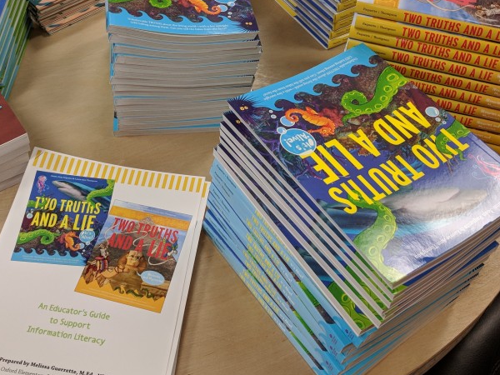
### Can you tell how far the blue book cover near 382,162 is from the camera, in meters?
Looks like 0.673 m.

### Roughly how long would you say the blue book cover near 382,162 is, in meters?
It measures roughly 0.218 m.

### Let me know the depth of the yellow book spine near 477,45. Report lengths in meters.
The camera is 0.751 m from the yellow book spine near 477,45.

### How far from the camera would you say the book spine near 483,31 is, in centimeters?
The book spine near 483,31 sits about 74.3 cm away.

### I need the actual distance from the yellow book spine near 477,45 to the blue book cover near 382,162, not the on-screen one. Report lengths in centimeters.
They're about 16.4 cm apart.

